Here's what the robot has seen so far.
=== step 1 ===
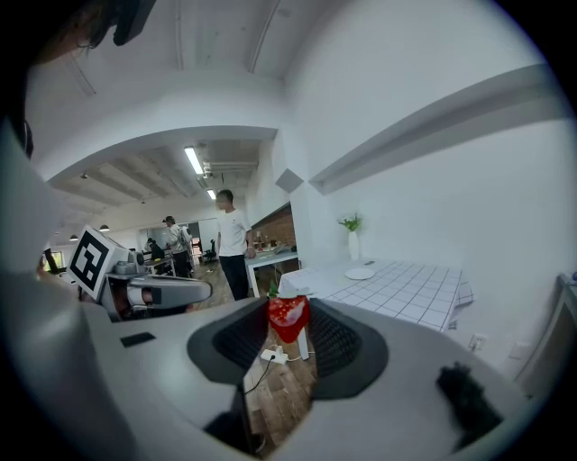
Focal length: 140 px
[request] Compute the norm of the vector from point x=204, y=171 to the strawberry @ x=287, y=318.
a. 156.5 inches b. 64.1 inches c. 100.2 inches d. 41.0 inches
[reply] a.
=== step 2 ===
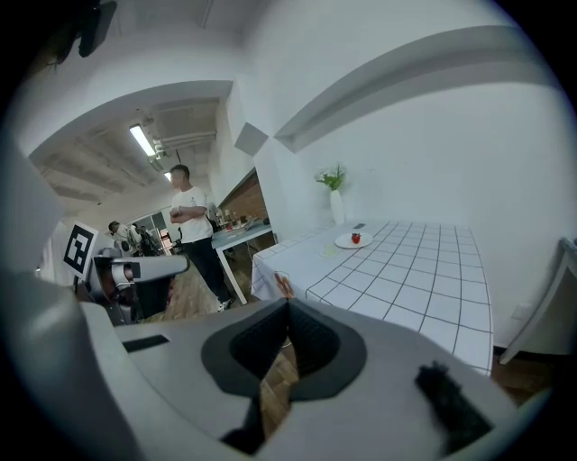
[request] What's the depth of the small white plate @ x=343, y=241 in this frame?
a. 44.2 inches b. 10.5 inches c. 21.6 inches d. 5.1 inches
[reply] c.
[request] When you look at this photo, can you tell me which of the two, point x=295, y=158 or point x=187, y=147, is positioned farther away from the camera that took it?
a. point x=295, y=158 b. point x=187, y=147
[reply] b.
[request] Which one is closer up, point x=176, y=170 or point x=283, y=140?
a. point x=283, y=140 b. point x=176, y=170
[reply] a.
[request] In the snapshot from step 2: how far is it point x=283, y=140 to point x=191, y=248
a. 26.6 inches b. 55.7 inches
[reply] b.
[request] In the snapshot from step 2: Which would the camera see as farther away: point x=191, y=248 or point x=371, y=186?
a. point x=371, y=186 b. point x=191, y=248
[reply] b.
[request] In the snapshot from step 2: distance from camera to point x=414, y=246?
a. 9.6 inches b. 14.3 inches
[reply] b.
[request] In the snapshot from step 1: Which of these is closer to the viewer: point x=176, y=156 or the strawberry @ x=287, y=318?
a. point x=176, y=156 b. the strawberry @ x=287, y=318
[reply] b.
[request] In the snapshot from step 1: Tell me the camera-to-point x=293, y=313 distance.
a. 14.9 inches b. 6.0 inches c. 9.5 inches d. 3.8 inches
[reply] d.
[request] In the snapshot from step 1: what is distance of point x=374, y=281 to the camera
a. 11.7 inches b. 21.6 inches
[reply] b.
